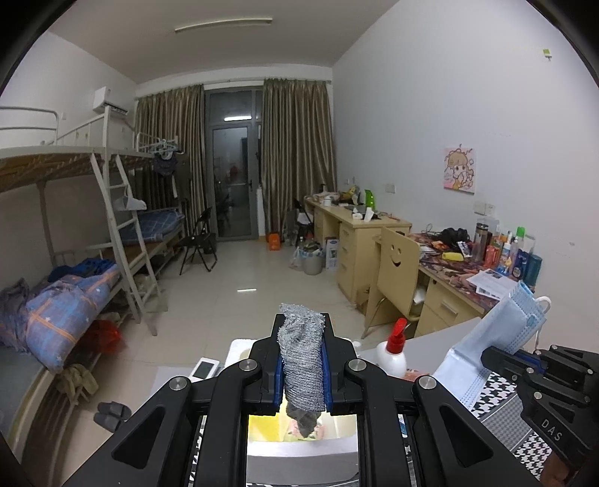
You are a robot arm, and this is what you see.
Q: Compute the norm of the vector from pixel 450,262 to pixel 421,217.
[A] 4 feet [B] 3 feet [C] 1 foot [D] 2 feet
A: [B]
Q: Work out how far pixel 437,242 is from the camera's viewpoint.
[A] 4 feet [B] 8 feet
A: [A]
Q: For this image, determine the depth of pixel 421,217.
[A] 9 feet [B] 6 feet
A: [B]
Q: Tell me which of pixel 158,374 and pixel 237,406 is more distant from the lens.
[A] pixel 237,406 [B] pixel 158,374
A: [B]
